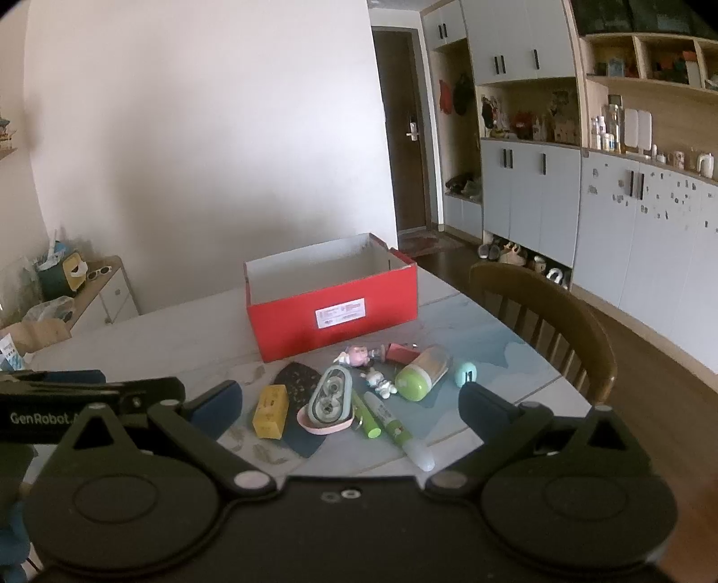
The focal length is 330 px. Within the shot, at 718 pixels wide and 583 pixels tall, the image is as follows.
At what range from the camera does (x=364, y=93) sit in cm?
128.4

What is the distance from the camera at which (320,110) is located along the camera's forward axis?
4.154ft

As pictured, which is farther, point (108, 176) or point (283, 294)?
point (108, 176)

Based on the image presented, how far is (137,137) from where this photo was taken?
1.054m

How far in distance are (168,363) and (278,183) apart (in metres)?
1.009

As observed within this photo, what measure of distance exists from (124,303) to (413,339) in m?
1.229

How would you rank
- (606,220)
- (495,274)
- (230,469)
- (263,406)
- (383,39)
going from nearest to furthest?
(230,469) < (263,406) < (495,274) < (606,220) < (383,39)

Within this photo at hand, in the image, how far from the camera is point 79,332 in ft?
2.543

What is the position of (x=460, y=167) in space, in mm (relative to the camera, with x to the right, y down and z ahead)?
(1122, -1400, 3076)

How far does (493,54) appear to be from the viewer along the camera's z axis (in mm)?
1787

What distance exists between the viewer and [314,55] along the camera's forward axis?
1147mm

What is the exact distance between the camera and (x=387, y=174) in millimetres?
1483

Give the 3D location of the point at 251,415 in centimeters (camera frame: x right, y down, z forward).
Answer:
(-13.8, 15.4, 43.7)

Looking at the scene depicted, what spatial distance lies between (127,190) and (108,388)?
1.415 meters

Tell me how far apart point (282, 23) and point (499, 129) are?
78.91 inches

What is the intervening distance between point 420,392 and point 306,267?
40.3cm

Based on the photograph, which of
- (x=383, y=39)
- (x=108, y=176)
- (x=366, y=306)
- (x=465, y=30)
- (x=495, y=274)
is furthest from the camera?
(x=383, y=39)

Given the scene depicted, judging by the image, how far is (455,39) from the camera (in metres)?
2.065

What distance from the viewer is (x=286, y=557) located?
0.037m

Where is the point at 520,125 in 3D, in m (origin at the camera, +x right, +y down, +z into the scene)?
(1.382, -1.465, 2.178)

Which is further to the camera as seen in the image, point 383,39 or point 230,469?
point 383,39

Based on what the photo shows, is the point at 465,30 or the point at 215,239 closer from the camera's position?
the point at 215,239

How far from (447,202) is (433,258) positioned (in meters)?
0.776
